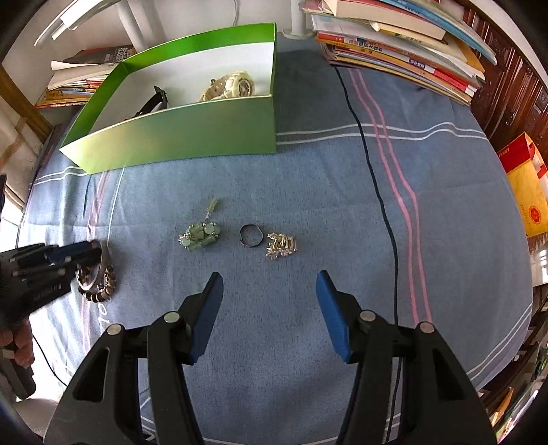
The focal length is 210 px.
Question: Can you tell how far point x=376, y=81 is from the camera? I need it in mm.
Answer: In camera coordinates, point x=376, y=81 has a depth of 225 millimetres.

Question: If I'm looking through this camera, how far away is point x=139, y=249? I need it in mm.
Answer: From the lens, point x=139, y=249 is about 181 millimetres away.

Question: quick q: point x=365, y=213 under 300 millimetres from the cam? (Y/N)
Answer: Y.

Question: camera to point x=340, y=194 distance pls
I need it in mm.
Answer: In this image, the depth of point x=340, y=194 is roughly 184 millimetres.

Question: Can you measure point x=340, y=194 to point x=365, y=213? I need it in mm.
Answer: Point x=340, y=194 and point x=365, y=213 sit about 28 millimetres from each other.

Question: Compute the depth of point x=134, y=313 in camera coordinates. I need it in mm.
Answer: Point x=134, y=313 lies at roughly 159 millimetres from the camera.

